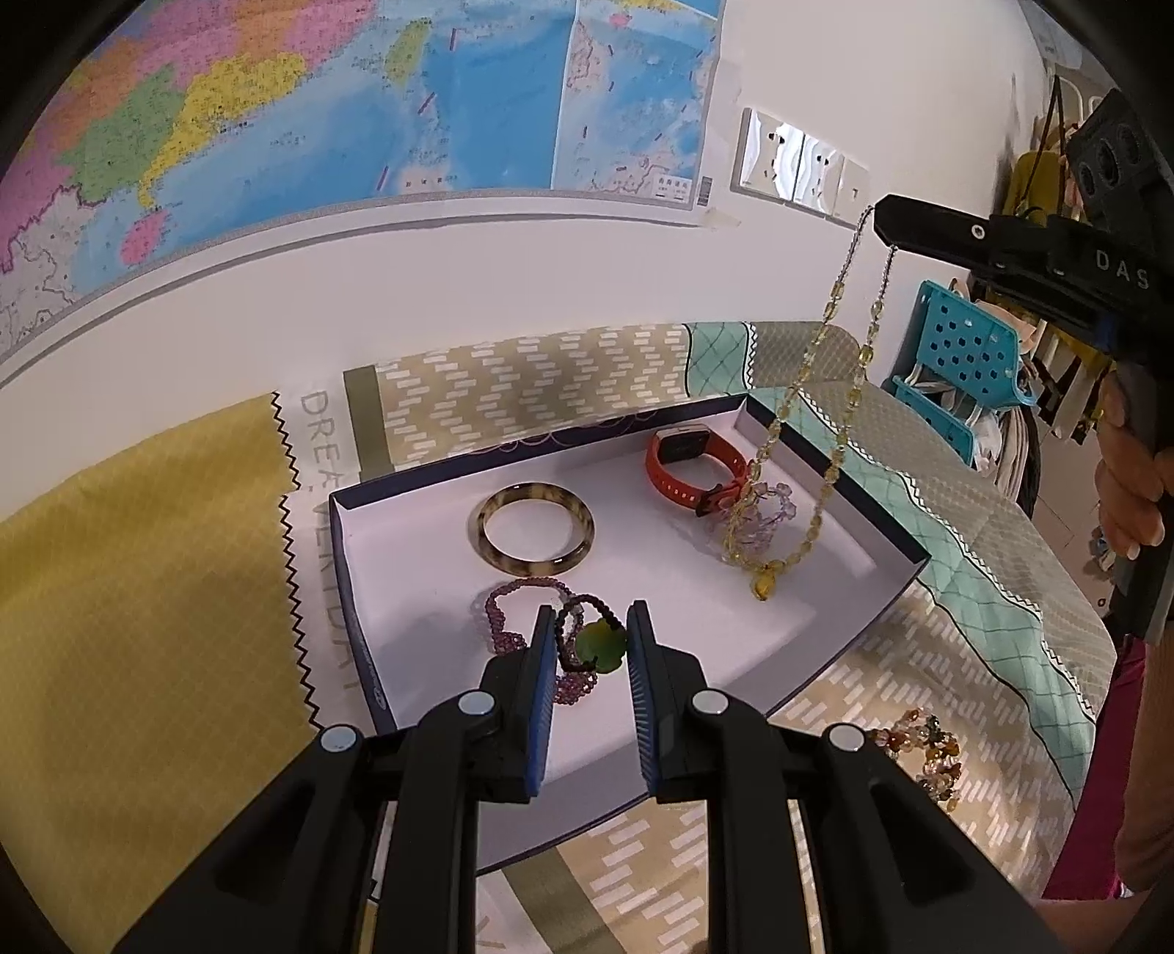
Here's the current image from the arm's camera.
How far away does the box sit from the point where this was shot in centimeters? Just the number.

20.6

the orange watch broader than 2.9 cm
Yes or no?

Yes

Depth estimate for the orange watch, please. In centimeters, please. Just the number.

29.3

